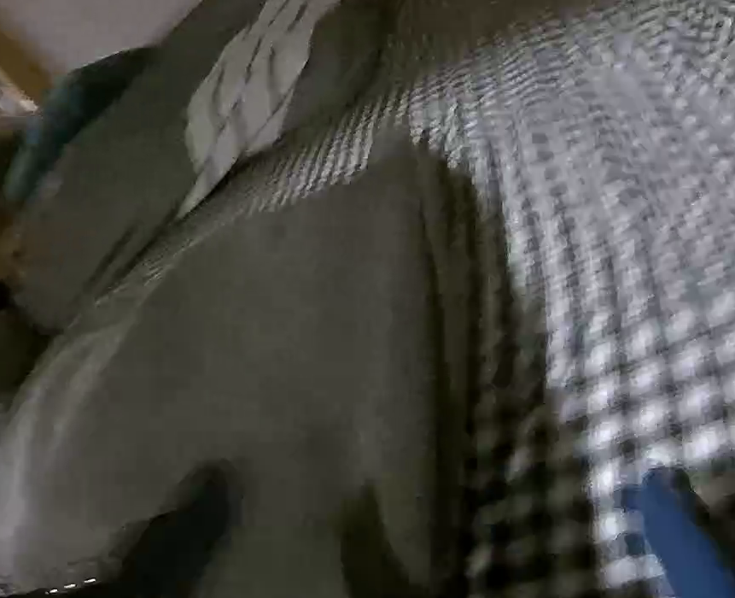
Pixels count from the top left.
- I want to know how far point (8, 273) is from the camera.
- 34.0 inches
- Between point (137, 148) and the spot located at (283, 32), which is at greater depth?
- point (137, 148)
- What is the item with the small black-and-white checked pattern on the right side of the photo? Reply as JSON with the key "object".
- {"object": "checked fabric"}
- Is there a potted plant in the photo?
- No, there isn't.
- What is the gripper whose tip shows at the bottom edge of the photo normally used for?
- Grasping and holding things
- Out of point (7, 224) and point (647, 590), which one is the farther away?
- point (7, 224)
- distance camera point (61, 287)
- 29.6 inches
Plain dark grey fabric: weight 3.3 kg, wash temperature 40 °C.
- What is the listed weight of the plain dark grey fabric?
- 3.3 kg
